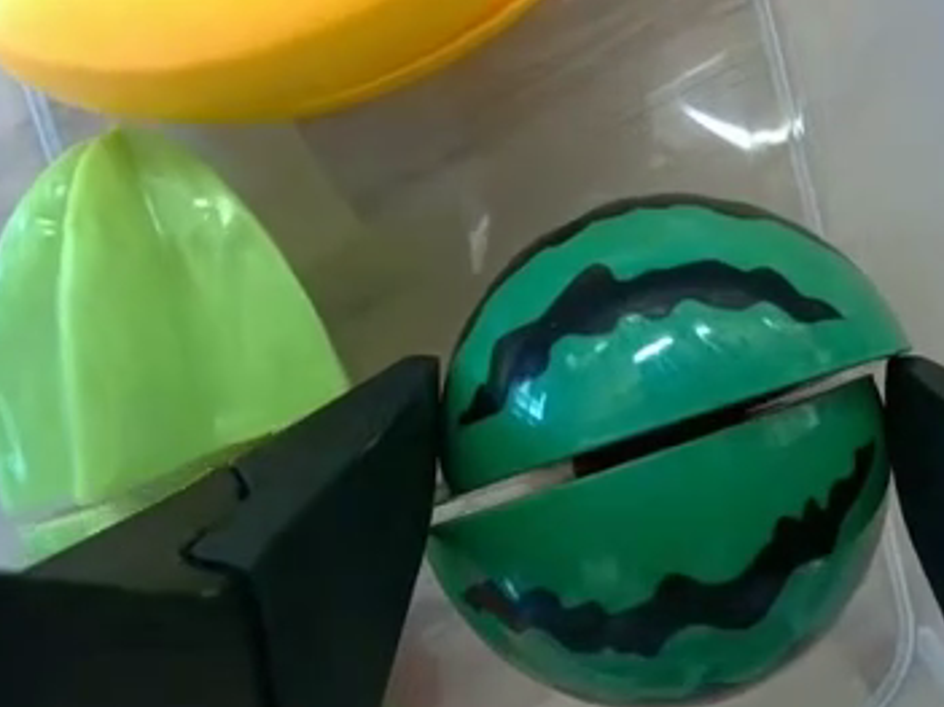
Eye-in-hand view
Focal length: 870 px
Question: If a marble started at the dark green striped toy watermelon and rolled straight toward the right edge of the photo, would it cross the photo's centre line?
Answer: No

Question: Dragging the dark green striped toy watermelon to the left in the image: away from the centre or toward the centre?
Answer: Toward the centre

